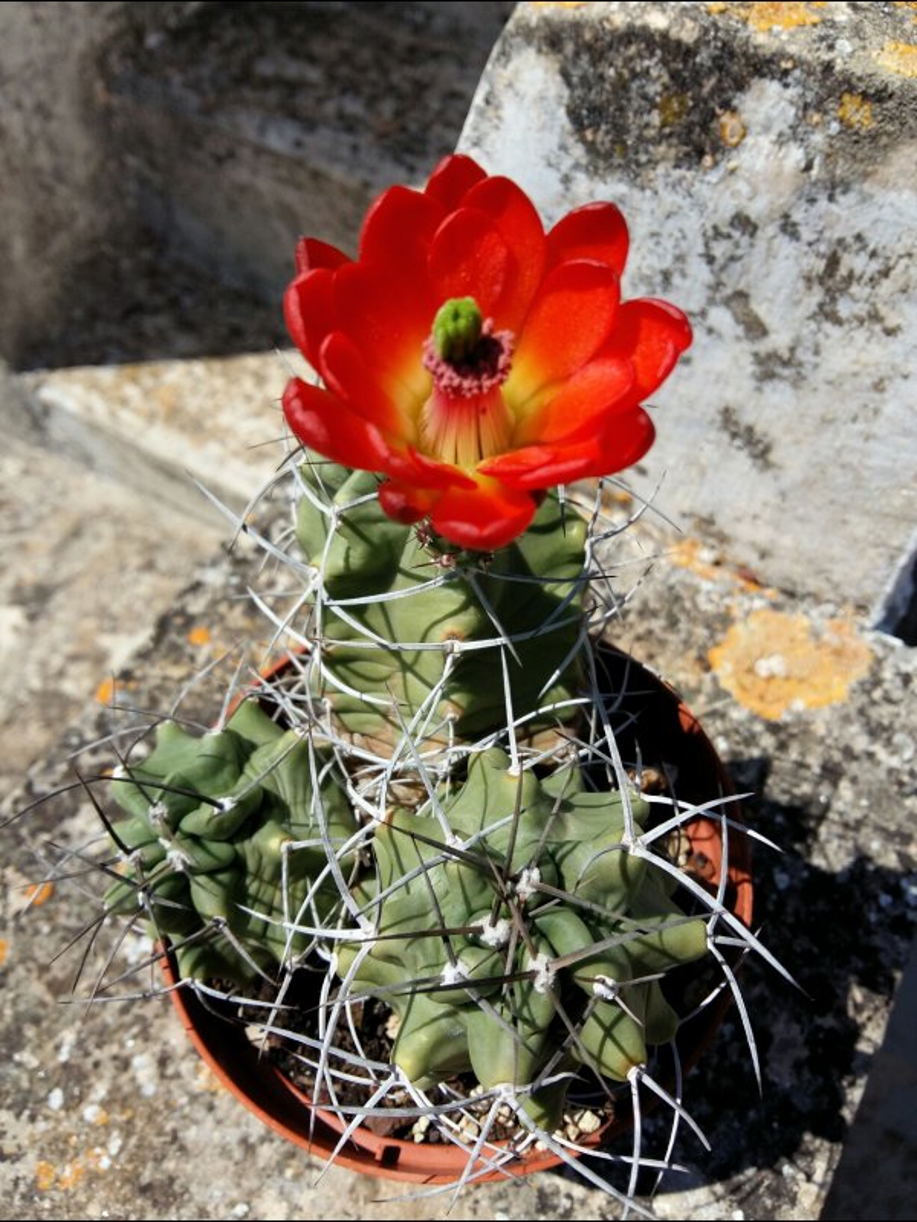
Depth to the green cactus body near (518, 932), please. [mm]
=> 304
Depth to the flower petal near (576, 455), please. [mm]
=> 275
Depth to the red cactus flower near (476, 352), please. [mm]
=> 288
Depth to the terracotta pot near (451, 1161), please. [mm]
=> 358
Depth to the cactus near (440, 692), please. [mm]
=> 333
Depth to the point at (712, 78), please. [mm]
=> 391
